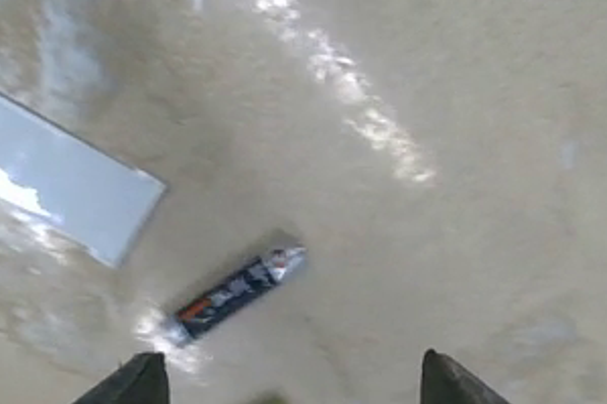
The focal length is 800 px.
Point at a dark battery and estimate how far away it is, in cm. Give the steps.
Pixel: (236, 295)
Edge pixels: (171, 337), (301, 246)
Size in the image = √((301 - 171)² + (337 - 246)²) = 159 px
Actual size ≈ 4.5 cm
Depth = focal length × actual size / size in the image = 800 × 4.5 / 159 = 22.6 cm
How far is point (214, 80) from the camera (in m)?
0.20
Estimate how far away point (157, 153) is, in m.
0.20
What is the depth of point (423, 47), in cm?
20.9
